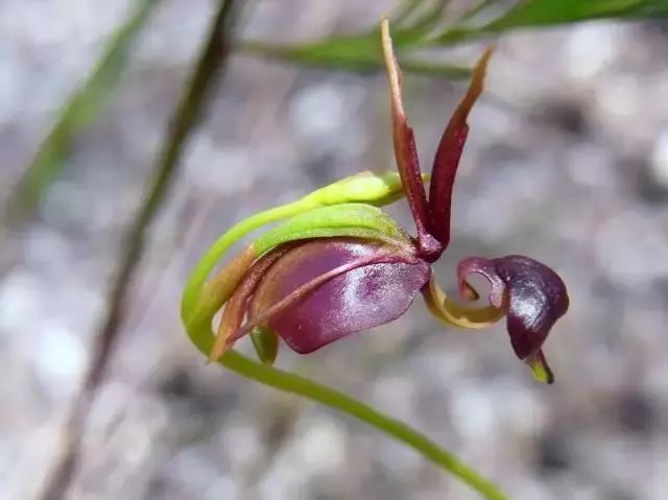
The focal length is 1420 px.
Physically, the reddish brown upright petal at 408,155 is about 0.5 in in length.
